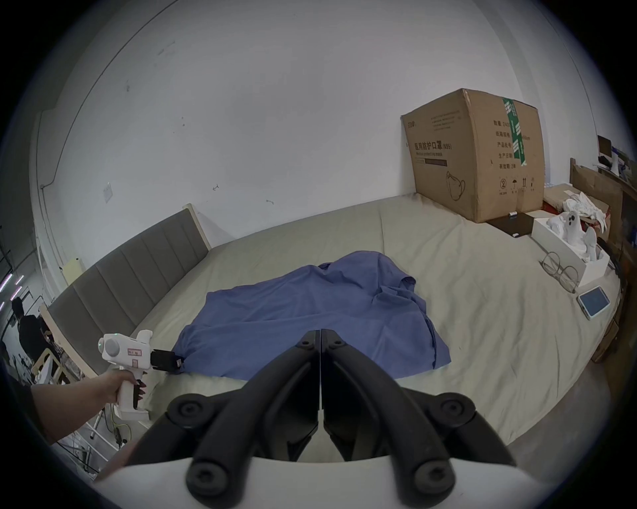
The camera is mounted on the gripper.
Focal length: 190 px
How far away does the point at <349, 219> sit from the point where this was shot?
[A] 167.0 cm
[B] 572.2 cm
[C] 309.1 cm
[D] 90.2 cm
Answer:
D
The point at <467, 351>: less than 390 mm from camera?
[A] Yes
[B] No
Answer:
A
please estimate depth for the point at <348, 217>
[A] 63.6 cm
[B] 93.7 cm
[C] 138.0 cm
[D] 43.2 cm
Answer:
B
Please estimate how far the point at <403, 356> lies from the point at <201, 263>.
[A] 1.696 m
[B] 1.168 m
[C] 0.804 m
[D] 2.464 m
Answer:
B
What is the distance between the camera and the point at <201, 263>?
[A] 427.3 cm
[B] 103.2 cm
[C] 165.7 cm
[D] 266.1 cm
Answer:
B
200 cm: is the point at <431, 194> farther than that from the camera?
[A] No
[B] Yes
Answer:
A
